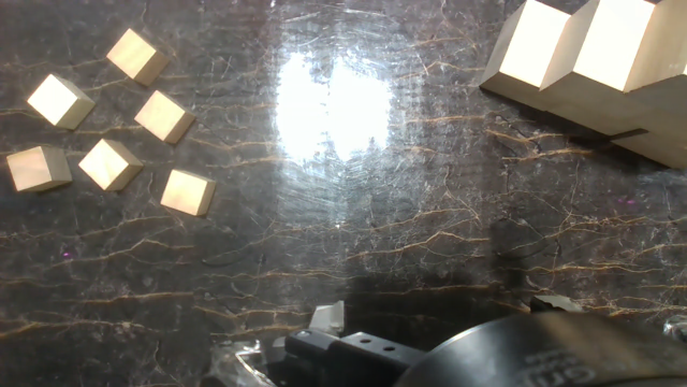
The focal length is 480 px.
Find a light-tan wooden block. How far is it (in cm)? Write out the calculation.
Position in the image: (58, 100)
Opposite edges: (47, 118), (75, 86)
Span in the image = √((75 - 47)² + (118 - 86)²) = 43 px
Physical span ≈ 3.5 cm
Distance = focal length · physical span / span in the image = 480 · 3.5 / 43 = 39.1 cm
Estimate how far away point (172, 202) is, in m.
0.395
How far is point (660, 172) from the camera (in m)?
0.423
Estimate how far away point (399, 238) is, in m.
0.424
